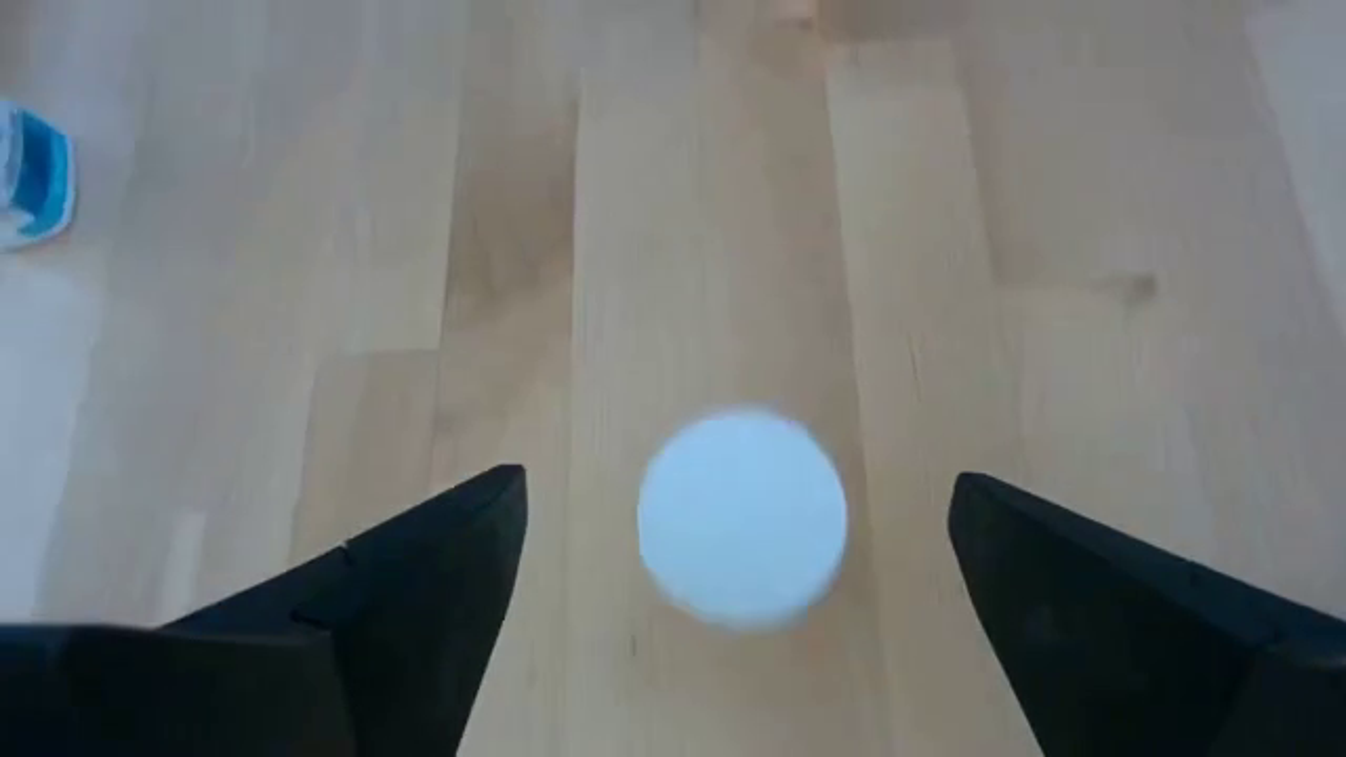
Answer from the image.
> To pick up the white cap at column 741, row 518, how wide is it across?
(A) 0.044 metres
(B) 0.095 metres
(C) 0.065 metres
A
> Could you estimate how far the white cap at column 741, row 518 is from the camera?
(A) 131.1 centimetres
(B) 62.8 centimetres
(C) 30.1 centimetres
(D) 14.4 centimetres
D
